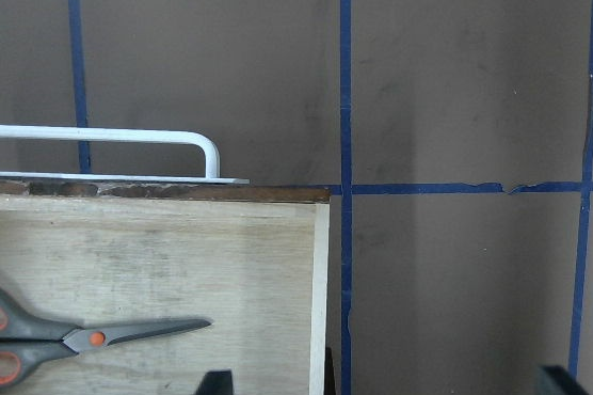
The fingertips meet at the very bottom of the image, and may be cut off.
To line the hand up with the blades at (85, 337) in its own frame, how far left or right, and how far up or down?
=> left: 197 mm, then down: 60 mm
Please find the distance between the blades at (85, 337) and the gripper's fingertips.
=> 280 mm
